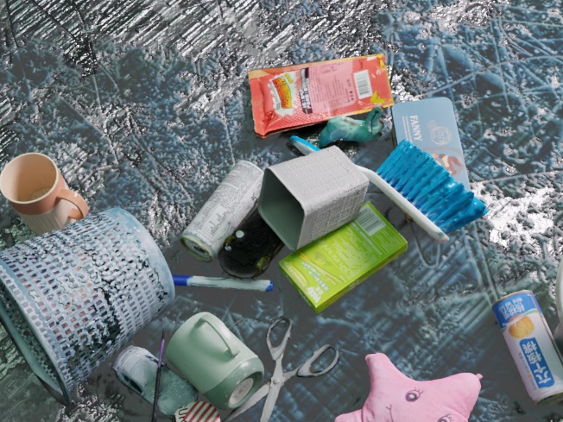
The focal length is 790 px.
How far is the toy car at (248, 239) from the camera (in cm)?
109.2
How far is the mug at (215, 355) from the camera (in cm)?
98.8
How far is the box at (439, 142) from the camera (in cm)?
110.1
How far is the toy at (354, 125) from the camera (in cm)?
113.2
